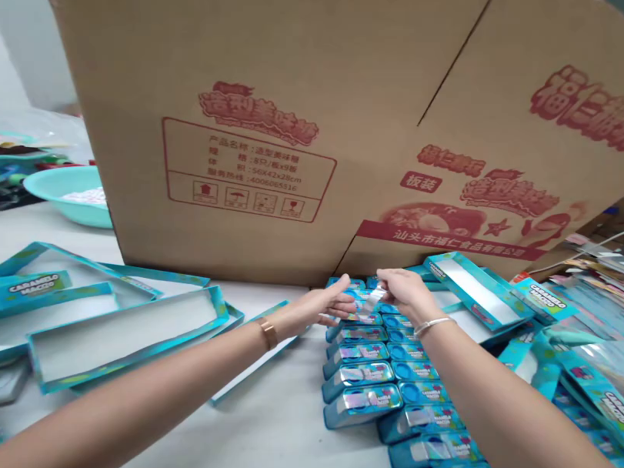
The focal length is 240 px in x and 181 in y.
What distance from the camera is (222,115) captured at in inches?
13.29

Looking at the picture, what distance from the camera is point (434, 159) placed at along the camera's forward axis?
1.231 ft

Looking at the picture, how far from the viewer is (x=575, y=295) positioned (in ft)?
1.982

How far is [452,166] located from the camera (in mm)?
384

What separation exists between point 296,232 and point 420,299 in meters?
0.276

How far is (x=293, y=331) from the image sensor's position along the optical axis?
1.031 feet

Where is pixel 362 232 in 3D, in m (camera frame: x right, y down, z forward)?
(0.106, -0.003, 0.484)

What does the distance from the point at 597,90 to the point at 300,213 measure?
1.681 feet

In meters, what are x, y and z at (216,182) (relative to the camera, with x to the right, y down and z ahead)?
(-0.146, -0.107, 0.407)

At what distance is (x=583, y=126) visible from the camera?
33.6 cm

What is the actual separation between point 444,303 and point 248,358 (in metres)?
0.437

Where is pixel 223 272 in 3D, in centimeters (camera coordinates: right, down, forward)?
(-18.1, 10.8, 53.0)

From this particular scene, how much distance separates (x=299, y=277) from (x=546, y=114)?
0.597 m

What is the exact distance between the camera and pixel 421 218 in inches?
18.32

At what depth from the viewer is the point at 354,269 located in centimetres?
55.3

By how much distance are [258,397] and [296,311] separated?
20.1cm

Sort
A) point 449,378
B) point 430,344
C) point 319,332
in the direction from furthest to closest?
1. point 319,332
2. point 430,344
3. point 449,378

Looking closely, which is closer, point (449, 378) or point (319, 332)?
point (449, 378)

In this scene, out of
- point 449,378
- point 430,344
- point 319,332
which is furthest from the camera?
point 319,332

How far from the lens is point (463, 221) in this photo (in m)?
0.477

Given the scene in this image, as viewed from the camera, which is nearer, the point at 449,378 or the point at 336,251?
the point at 449,378

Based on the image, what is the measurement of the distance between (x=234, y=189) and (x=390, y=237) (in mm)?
318
